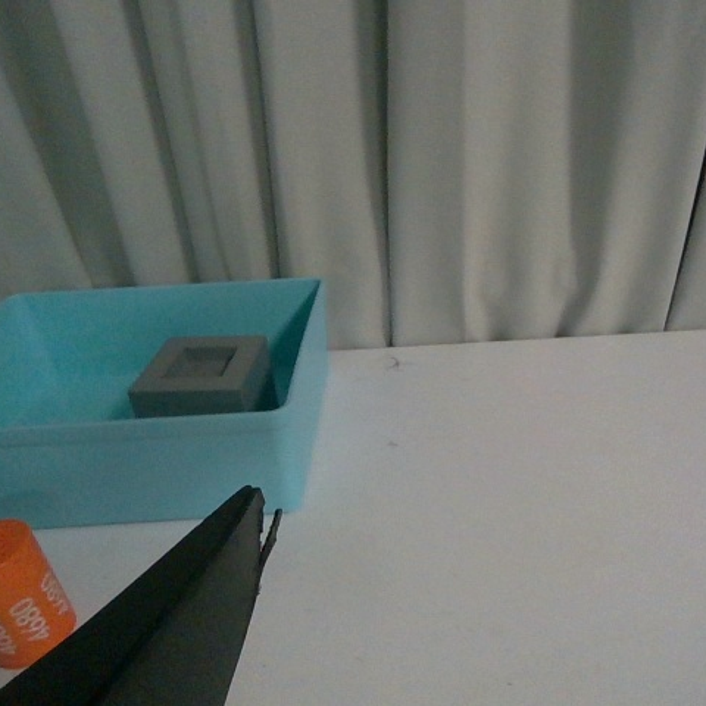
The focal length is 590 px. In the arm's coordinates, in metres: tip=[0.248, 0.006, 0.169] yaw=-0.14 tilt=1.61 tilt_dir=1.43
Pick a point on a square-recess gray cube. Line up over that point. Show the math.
Square-recess gray cube: at (205, 374)
Spot straight below the gripper: below the image
Gap right in the image: about -0.201 m
Gap up in the image: about 0.347 m
Image right, in the arm's axes = (cos(yaw), sin(yaw)) = (cos(-0.14), sin(-0.14)) = (0.990, -0.140)
Image up, in the arm's axes = (-sin(yaw), cos(yaw)) = (0.140, 0.990)
Move = gap right * image right + gap up * image up = -0.201 * (0.990, -0.140) + 0.347 * (0.140, 0.990) = (-0.150, 0.372) m
Goal = tip + move = (0.248, 0.006) + (-0.150, 0.372) = (0.098, 0.378) m
Distance to move = sqrt((-0.150)^2 + 0.372^2) = 0.401 m
Lined up already (within 0.02 m)? 0.401 >= 0.02, so no
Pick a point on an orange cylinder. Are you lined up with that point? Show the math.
Orange cylinder: at (15, 606)
Spot straight below the gripper: below the image
Gap right in the image: about -0.254 m
Gap up in the image: about 0.151 m
Image right, in the arm's axes = (cos(yaw), sin(yaw)) = (cos(-0.14), sin(-0.14)) = (0.990, -0.140)
Image up, in the arm's axes = (-sin(yaw), cos(yaw)) = (0.140, 0.990)
Move = gap right * image right + gap up * image up = -0.254 * (0.990, -0.140) + 0.151 * (0.140, 0.990) = (-0.230, 0.185) m
Goal = tip + move = (0.248, 0.006) + (-0.230, 0.185) = (0.018, 0.191) m
Distance to move = sqrt((-0.230)^2 + 0.185^2) = 0.295 m
Lined up (within 0.02 m)? 0.295 >= 0.02, so no
